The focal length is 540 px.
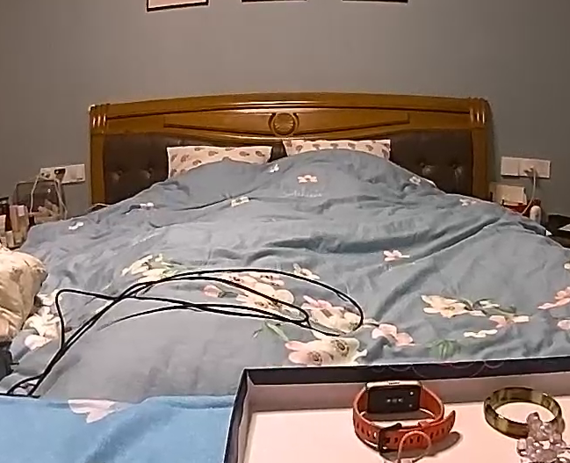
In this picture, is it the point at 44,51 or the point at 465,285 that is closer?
the point at 465,285

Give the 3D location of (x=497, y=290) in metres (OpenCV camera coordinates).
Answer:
(0.434, 0.114, 1.044)

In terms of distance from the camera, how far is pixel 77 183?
2532mm

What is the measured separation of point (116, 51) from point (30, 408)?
7.667ft

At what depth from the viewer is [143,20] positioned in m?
2.38

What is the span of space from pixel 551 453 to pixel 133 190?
2.28 m

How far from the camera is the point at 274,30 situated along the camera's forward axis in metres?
2.36

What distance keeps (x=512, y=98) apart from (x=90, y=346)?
2.28 metres

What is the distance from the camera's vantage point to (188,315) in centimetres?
69.8

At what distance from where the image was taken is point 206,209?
1.70 meters

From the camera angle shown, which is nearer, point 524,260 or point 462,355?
point 462,355

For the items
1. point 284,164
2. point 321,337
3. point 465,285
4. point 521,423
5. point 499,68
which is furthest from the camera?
point 499,68

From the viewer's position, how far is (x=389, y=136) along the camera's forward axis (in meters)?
2.31

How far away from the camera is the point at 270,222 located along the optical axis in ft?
4.33

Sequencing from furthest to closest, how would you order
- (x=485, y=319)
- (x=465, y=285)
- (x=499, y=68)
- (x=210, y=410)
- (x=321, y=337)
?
1. (x=499, y=68)
2. (x=465, y=285)
3. (x=485, y=319)
4. (x=321, y=337)
5. (x=210, y=410)

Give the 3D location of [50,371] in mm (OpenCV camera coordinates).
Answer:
(-306, 168, 634)

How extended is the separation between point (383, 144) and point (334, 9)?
0.68 m

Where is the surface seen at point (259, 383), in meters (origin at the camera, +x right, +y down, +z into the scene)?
(-0.020, 0.115, 0.400)

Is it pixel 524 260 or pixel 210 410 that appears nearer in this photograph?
pixel 210 410

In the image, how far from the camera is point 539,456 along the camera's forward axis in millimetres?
303

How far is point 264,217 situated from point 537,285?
706 millimetres

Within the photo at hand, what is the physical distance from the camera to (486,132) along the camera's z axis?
2308 mm

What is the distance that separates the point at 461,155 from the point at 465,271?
1.29 m
